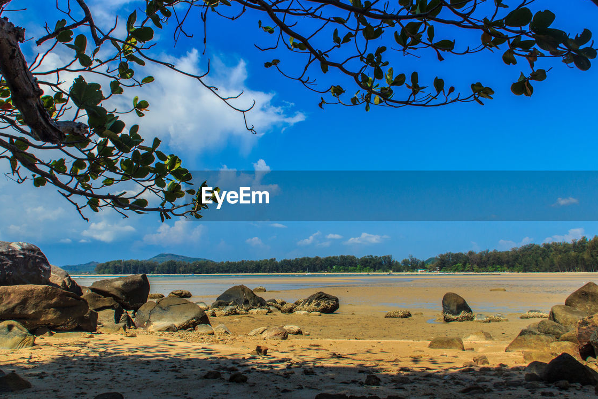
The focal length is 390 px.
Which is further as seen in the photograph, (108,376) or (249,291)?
(249,291)

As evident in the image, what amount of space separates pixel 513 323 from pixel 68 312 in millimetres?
11085

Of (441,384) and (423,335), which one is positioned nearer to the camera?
(441,384)

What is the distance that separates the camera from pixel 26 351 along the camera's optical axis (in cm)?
588

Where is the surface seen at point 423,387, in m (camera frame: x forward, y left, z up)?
(4.22, -1.34, -2.03)

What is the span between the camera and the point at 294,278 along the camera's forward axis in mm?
64898

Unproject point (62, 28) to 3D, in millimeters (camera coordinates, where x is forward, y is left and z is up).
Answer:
(3651, 2298, 1662)

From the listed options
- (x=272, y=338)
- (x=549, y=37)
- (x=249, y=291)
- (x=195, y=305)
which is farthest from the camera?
(x=249, y=291)

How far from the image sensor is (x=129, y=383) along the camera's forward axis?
4.30m

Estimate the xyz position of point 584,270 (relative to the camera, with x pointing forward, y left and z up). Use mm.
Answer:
(78282, -56562, -14135)

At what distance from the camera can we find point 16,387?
382 centimetres

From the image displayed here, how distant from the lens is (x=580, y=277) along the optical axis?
49919mm

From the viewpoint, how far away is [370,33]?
301cm

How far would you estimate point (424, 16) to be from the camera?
2554mm

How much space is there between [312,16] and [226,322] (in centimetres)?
1032

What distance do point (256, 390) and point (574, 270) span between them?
9537 cm

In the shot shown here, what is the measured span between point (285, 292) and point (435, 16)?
25998 mm

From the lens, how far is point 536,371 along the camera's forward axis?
4645 mm

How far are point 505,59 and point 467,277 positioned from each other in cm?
6092

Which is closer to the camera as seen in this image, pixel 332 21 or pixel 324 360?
pixel 332 21

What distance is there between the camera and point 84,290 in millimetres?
11362

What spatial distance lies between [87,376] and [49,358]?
1.43 m

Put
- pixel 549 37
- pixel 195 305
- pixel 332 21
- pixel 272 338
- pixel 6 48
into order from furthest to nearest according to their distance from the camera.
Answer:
pixel 195 305, pixel 272 338, pixel 332 21, pixel 6 48, pixel 549 37
